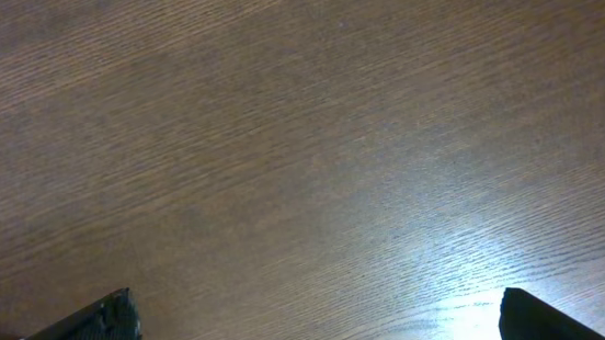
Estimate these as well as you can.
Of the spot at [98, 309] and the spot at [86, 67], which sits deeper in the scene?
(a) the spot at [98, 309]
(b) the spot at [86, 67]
(b)
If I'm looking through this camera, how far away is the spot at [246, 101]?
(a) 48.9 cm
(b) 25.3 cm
(b)
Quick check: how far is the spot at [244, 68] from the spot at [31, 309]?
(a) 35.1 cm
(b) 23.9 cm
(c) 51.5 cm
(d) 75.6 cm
(b)
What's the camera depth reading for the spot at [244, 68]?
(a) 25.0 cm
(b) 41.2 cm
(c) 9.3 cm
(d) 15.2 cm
(a)
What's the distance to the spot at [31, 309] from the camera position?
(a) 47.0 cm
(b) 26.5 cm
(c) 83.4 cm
(b)
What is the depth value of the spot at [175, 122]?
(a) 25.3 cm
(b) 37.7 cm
(a)
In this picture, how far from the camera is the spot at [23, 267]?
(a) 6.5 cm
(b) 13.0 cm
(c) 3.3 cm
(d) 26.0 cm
(d)
